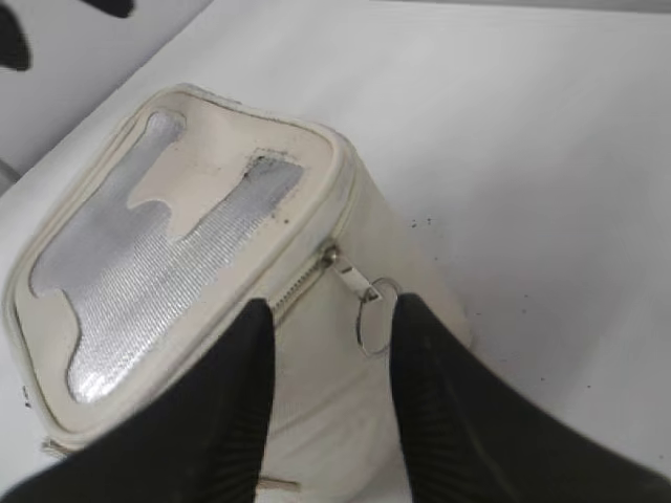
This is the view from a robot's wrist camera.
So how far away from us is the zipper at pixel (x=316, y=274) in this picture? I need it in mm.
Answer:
177
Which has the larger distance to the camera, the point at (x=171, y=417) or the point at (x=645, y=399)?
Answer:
point at (x=645, y=399)
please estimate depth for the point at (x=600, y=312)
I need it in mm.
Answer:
260
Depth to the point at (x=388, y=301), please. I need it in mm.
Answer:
207
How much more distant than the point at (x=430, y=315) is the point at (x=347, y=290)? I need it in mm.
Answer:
83
